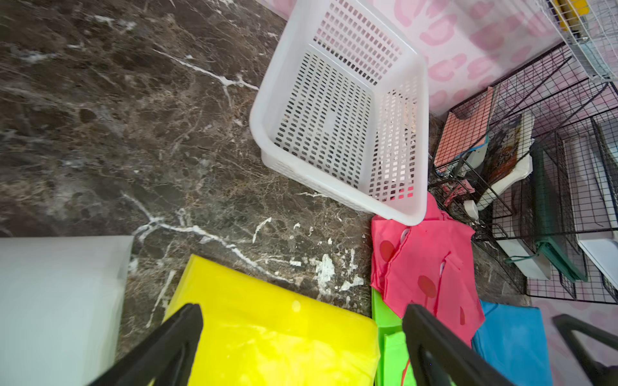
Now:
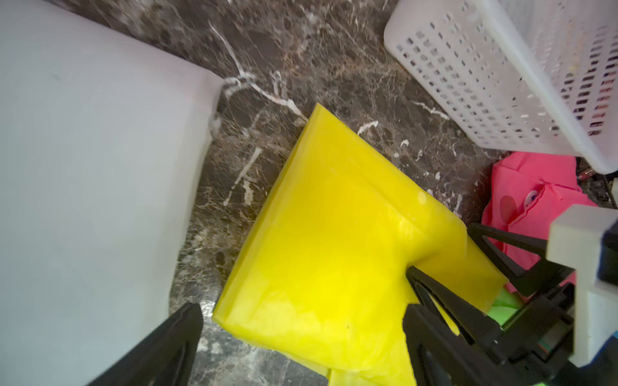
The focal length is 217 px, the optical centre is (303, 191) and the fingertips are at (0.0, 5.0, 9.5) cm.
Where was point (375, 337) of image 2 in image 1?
out of view
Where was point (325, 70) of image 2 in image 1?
[221, 194]
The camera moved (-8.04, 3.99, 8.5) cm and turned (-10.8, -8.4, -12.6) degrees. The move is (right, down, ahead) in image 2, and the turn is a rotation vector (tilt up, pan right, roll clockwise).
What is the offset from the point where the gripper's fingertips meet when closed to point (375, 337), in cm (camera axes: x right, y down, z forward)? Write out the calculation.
In image 1: out of view, so can't triangulate
Depth by eye ≈ 19.5 cm
Right of the camera ≈ 6.5 cm
Down from the camera ≈ 12.3 cm
From the fingertips = (right, down, depth) - fingertips = (6.5, 12.3, 19.5) - (0.0, 5.0, 9.5) = (6.5, 7.3, 10.0) cm
Would the fingertips close on that exact spot? no
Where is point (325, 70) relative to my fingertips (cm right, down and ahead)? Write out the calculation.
In image 1: (221, 194)
Lens distortion: small, but non-square pixels can throw off triangulation
Depth by eye ≈ 21.0 cm
Right of the camera ≈ 2.2 cm
Down from the camera ≈ -11.1 cm
From the fingertips = (right, down, depth) - fingertips = (2.2, -11.1, 21.0) - (0.0, 5.0, 9.5) = (2.2, -16.1, 11.5) cm
Would the fingertips close on that exact spot? no
